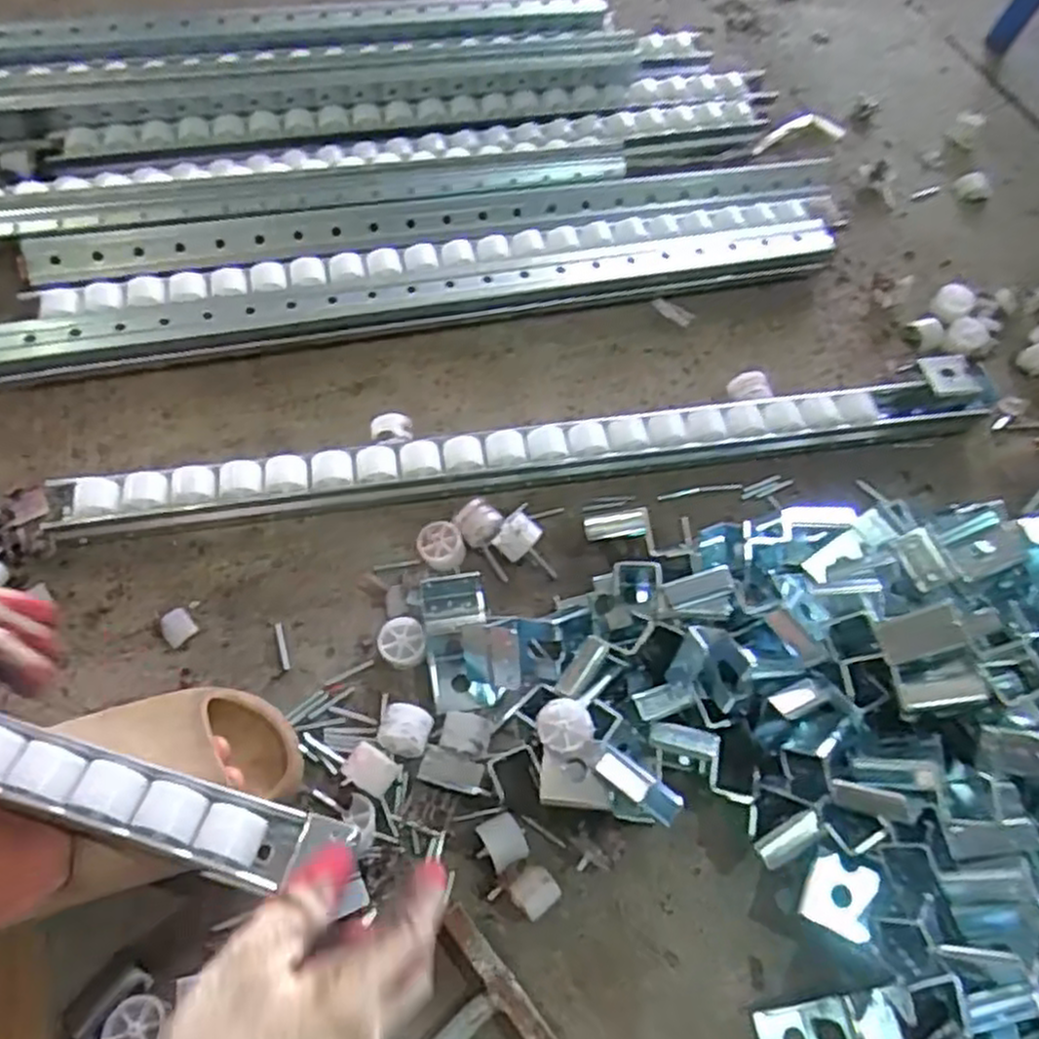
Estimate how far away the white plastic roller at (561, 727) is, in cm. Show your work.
Edge pixels: (565, 697), (565, 757)
Actual size ≈ 4.0 cm
Size in pixels = 757 - 697 = 60 px
Focal length ≈ 770 px
Depth = focal length × actual size / size in pixels = 770 × 4.0 / 60 = 51.3 cm
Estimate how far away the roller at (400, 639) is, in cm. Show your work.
Edge pixels: (400, 616), (400, 669)
Actual size ≈ 4.1 cm
Size in pixels = 669 - 616 = 53 px
Depth = focal length × actual size / size in pixels = 770 × 4.1 / 53 = 59.6 cm
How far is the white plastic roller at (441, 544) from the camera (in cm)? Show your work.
Edge pixels: (441, 520), (441, 573)
Actual size ≈ 4.3 cm
Size in pixels = 573 - 520 = 53 px
Depth = focal length × actual size / size in pixels = 770 × 4.3 / 53 = 62.5 cm
